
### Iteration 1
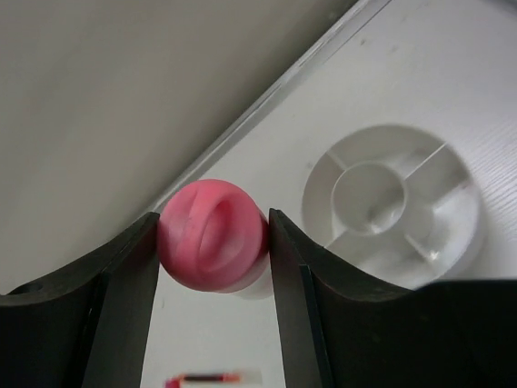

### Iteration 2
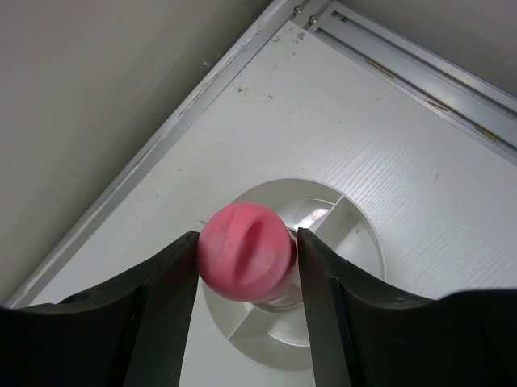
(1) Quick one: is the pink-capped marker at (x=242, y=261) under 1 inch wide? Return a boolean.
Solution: False
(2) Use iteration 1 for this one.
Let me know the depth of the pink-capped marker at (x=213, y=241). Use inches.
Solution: About 5.2 inches
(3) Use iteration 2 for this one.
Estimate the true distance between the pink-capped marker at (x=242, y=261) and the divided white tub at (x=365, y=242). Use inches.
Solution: About 8.7 inches
